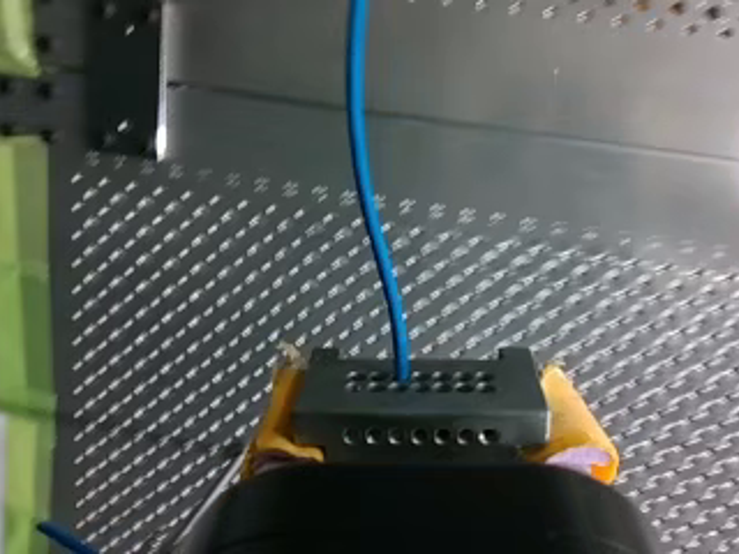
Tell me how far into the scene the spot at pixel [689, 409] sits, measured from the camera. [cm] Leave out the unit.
45.6

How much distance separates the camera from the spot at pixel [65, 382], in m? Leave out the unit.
0.544

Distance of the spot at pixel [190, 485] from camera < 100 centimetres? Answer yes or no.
yes

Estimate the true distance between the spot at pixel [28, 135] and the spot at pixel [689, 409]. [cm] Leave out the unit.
48.5

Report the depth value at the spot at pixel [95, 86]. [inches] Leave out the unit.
18.6

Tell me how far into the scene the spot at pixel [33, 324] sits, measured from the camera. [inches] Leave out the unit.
21.1

